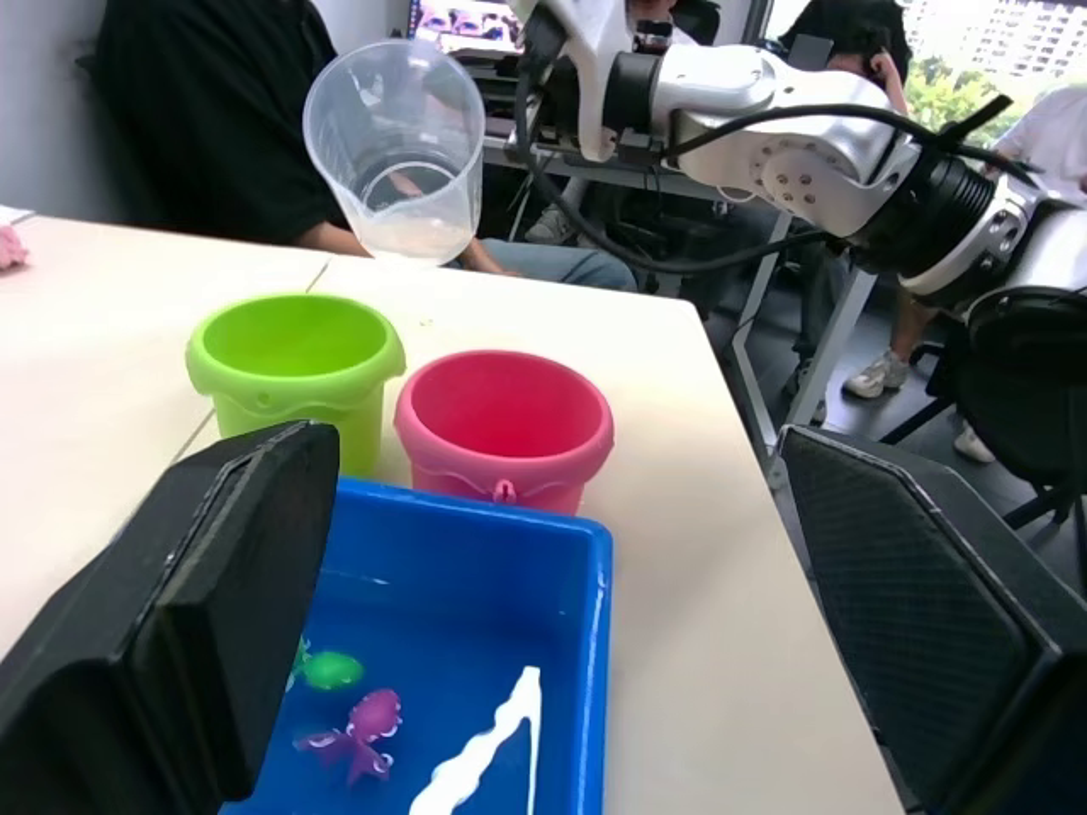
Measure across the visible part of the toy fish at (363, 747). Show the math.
Physical span: about 2.3 cm
Opposite edges: (348, 724), (383, 778)
Span in the image = sqrt((383 - 348)^2 + (778 - 724)^2) = 64 px
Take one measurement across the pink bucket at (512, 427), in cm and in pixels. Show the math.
Physical span: about 10.5 cm
Opposite edges: (396, 409), (612, 444)
Span in the image = sqrt((612 - 396)^2 + (444 - 409)^2) = 219 px
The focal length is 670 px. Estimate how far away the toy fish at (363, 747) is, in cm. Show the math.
Depth = focal length * physical span / span in the image = 670 * 2.3 / 64 = 24.1 cm
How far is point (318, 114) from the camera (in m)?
0.324
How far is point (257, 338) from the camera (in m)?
0.385
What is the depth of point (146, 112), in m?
0.861
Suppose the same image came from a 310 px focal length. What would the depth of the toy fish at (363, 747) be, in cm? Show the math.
Depth = focal length * physical span / span in the image = 310 * 2.3 / 64 = 11.1 cm
